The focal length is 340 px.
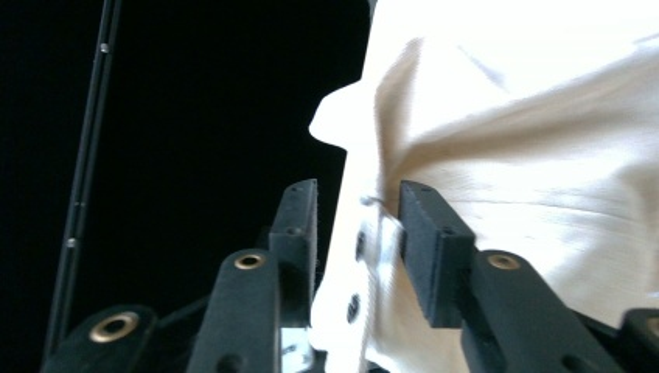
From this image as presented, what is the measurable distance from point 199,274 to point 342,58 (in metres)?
0.953

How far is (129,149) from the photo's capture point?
38.24 inches

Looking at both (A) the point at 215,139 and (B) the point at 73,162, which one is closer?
(B) the point at 73,162

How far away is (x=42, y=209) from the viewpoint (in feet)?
2.896

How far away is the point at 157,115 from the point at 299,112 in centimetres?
47.2

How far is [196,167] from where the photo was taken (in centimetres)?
107.8

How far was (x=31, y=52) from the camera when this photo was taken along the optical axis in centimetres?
83.0

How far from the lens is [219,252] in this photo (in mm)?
1154

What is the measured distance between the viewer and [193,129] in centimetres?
106.1

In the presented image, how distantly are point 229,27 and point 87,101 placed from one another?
18.51 inches

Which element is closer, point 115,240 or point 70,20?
point 70,20

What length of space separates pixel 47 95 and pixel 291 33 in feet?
2.450

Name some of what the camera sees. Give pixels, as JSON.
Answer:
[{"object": "white cloth", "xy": [496, 179]}]

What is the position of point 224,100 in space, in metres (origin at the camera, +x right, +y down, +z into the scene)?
(-0.340, -0.280, 1.100)

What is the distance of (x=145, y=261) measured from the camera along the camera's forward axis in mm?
1032

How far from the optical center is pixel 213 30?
1058 millimetres

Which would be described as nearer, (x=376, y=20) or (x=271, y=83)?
(x=376, y=20)

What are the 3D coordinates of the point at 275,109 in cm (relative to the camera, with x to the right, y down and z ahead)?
(-18.8, -27.1, 119.8)
